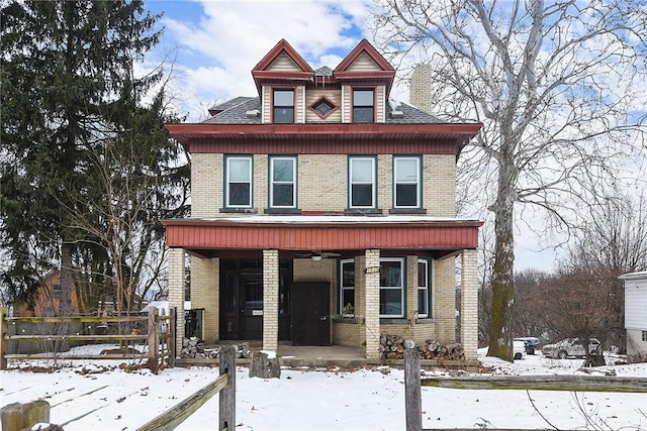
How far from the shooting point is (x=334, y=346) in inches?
644

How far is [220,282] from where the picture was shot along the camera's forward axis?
57.3 ft

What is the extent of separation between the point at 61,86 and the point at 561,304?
26.9 m

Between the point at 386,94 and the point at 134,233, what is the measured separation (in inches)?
456

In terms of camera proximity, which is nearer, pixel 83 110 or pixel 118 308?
pixel 118 308

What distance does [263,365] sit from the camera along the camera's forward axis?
11602 mm

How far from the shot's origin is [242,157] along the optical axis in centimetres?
1697

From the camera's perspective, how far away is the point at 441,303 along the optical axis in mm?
17016

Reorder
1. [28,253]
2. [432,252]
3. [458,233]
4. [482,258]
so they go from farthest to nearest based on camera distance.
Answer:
[482,258], [28,253], [432,252], [458,233]

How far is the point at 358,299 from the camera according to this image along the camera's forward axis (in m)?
16.4

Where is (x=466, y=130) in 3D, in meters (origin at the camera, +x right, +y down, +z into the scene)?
(4.59, -2.72, 16.30)

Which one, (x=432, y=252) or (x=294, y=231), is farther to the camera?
(x=432, y=252)

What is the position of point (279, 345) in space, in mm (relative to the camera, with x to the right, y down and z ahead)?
(-1418, 4205, 16375)

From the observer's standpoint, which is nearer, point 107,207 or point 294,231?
point 294,231

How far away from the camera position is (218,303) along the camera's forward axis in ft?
56.7

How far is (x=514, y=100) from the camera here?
19500 mm

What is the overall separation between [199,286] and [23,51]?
1220 centimetres

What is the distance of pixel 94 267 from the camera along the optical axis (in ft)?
70.7

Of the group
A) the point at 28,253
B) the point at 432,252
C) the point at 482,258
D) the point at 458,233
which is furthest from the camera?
the point at 482,258

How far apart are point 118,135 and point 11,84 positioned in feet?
13.5

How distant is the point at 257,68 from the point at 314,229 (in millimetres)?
6427

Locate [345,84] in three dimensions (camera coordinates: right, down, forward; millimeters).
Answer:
(743, -4492, 17359)

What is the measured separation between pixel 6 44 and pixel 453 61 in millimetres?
17656
